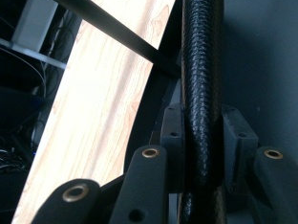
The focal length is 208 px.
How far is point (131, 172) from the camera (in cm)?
6.3
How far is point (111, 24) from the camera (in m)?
0.14
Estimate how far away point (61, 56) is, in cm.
142.4
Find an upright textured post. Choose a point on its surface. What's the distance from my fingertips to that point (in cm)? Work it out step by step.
Where the fingertips would meet: pixel (197, 122), depth ≈ 11.4 cm
Upright textured post: pixel (202, 66), depth ≈ 9.8 cm
Ahead = object depth - fingertip depth = 9.8 - 11.4 = -1.6 cm
Right of the fingertips ≈ 0.1 cm
Down from the fingertips ≈ -2.8 cm
Distance = √(ahead² + right² + down²) = √((-1.6)² + 0.1² + (-2.8)²) = 3.2 cm
